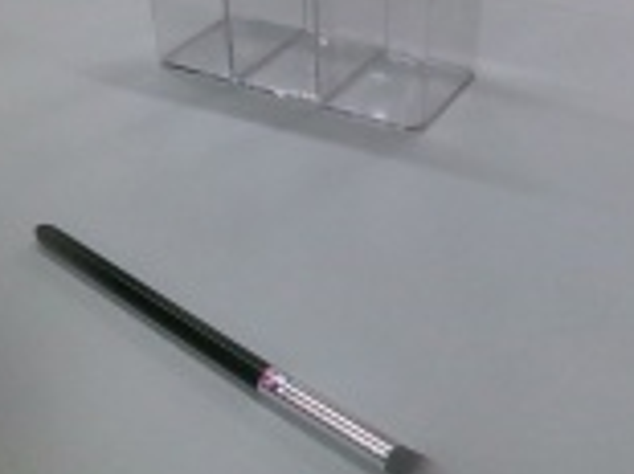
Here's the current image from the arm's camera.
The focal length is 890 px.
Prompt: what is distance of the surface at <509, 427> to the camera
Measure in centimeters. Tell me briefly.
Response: Looks like 22.1 cm.

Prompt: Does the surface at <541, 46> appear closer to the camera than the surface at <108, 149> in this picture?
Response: No

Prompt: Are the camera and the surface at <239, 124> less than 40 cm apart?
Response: Yes

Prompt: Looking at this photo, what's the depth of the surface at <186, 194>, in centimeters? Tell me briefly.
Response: 30.4 cm from the camera.

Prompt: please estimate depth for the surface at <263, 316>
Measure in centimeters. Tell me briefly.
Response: 25.6 cm, roughly.

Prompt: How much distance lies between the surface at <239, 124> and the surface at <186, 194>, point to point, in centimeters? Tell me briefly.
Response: About 4.9 cm, straight-line.

